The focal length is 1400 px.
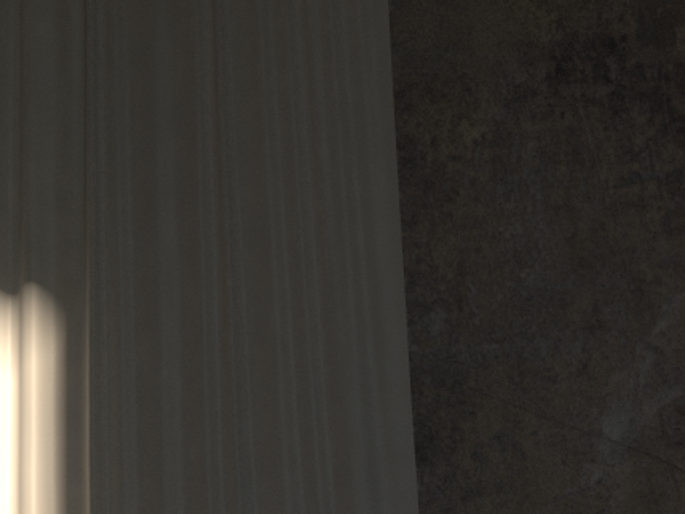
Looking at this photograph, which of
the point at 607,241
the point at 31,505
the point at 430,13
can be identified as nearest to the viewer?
the point at 31,505

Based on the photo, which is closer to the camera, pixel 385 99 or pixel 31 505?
pixel 31 505

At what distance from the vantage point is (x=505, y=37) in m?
7.98

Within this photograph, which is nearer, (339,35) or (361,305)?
(361,305)

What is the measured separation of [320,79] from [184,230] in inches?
43.1

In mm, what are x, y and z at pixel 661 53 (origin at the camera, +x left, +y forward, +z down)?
(-1704, 7866, -1055)

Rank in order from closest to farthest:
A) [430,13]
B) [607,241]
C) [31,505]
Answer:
[31,505]
[607,241]
[430,13]

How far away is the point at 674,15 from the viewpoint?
7.96 m

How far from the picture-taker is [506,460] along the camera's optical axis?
698cm

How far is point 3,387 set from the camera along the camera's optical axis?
7.20 metres

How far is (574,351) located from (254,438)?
1683 mm

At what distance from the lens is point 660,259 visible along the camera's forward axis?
7372 mm

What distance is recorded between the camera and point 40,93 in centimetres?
785

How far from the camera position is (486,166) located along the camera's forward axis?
25.2 feet

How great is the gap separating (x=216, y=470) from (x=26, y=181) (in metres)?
1.91

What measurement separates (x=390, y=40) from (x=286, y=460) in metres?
2.48

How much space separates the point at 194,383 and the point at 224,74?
5.65 feet

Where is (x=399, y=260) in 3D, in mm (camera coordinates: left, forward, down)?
(-294, 7318, 27)

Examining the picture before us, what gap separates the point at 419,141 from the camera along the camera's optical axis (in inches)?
305

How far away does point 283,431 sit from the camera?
694cm

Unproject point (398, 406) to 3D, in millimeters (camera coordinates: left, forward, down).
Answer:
(-279, 6987, 735)

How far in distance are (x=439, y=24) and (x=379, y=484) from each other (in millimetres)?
2657

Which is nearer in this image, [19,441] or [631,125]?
[19,441]
